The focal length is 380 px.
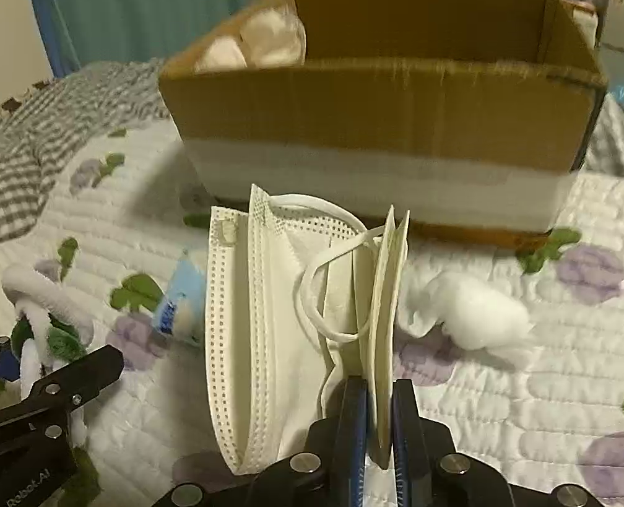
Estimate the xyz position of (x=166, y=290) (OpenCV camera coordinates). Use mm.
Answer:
(-82, 19, 202)

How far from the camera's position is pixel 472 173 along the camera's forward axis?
15.6 cm

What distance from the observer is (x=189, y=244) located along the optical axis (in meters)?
0.24

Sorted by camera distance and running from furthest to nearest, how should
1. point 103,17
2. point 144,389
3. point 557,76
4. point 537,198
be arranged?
point 103,17 → point 144,389 → point 537,198 → point 557,76

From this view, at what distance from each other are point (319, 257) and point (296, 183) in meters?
0.08

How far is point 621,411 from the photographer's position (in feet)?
0.38

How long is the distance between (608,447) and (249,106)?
0.718ft

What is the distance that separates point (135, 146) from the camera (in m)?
0.34

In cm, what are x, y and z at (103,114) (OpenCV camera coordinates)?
(-29.2, -19.2, 44.5)

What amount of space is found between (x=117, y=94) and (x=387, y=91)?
1.697 ft

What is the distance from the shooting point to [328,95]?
0.485 ft

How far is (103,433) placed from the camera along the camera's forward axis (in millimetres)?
171

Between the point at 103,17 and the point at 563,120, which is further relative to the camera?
the point at 103,17

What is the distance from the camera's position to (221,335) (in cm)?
11.9

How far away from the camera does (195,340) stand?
0.18 m

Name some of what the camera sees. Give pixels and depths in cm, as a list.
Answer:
- face mask (285,332): 12.0 cm
- cardboard box (378,122): 15.1 cm

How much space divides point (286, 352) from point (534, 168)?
0.416 ft

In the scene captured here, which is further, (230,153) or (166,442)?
(230,153)
